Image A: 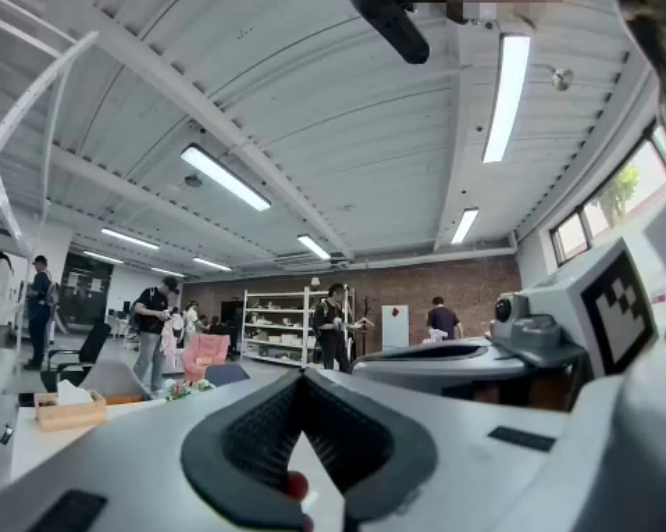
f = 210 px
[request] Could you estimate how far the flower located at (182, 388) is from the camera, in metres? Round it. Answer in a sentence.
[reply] Its depth is about 0.5 m.
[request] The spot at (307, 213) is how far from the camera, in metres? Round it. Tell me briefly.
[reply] 3.1 m, roughly.
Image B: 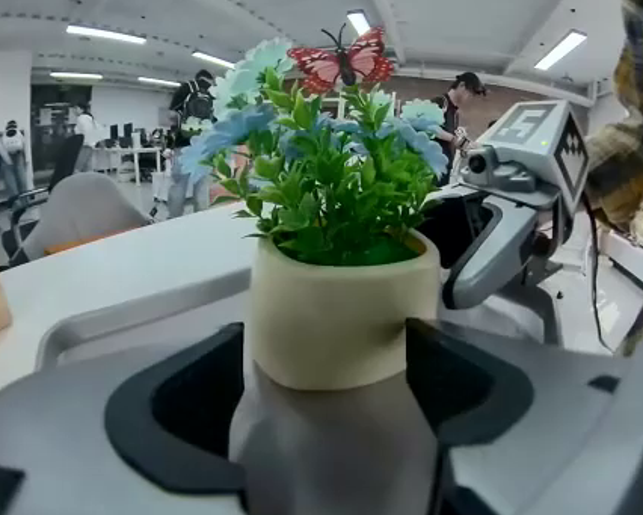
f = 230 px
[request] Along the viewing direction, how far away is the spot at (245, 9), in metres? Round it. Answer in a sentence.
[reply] The spot at (245, 9) sits about 1.9 m away.
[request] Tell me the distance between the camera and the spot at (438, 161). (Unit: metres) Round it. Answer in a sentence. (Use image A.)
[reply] The spot at (438, 161) sits about 2.3 m away.
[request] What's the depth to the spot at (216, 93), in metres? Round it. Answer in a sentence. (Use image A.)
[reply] It's about 1.3 m away.
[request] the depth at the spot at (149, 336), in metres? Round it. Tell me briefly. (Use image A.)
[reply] Estimated at 2.0 m.
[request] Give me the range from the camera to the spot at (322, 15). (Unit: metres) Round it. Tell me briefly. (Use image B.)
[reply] Roughly 2.1 m from the viewpoint.
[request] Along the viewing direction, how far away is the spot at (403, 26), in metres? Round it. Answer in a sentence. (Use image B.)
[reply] That's 2.1 m.
